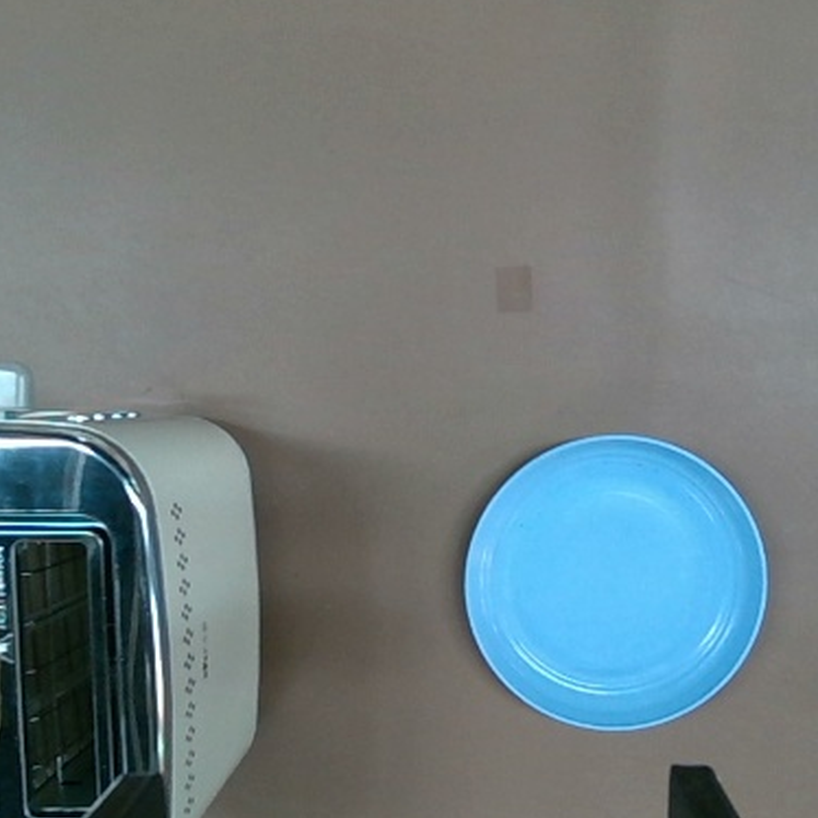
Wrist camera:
Which side of the image centre is crowded by the toaster near (x=187, y=569), left or right?

left

Does the toaster near (x=187, y=569) fall inside the left half of the frame?

yes

